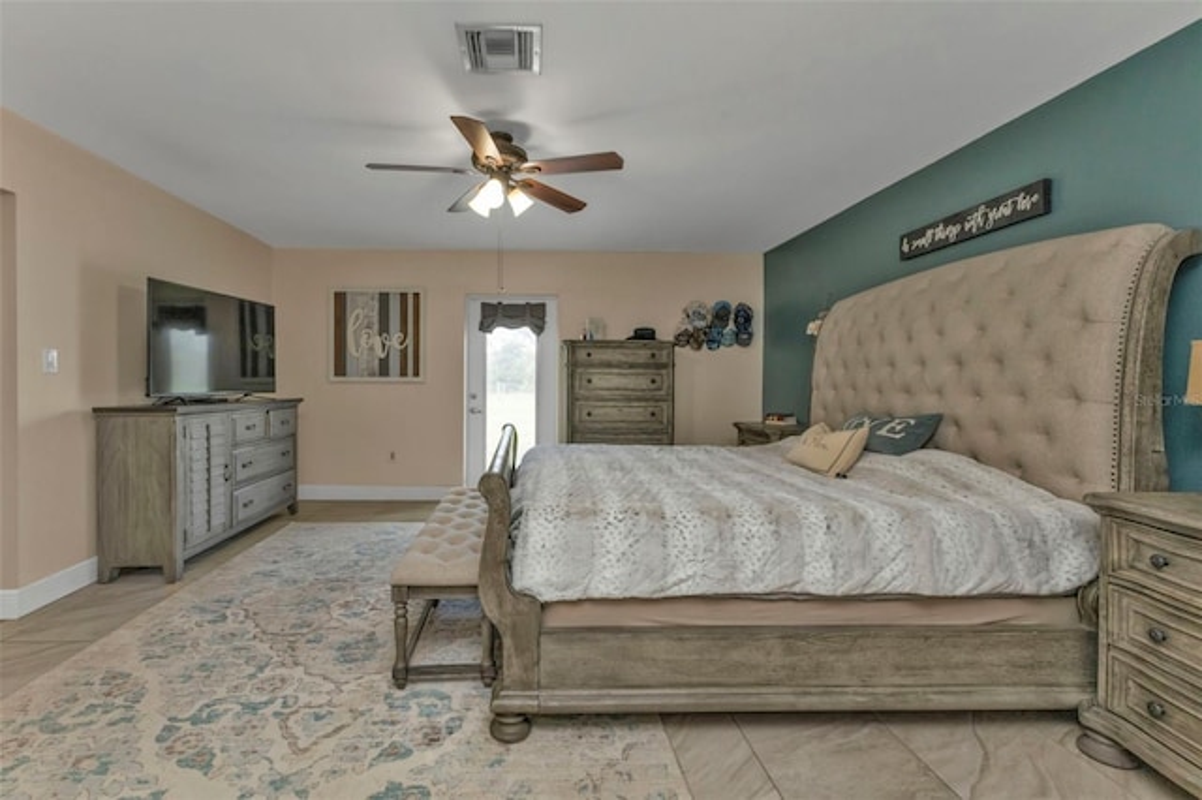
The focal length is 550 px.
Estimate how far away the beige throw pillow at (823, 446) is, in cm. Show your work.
Opposite edges: (789, 449), (863, 451)
Physical span ≈ 35.5 cm
Span in pixels = √((863 − 789)² + (451 − 449)²) = 74 px
Distance = focal length × physical span / span in pixels = 550 × 35.5 / 74 = 263.9 cm
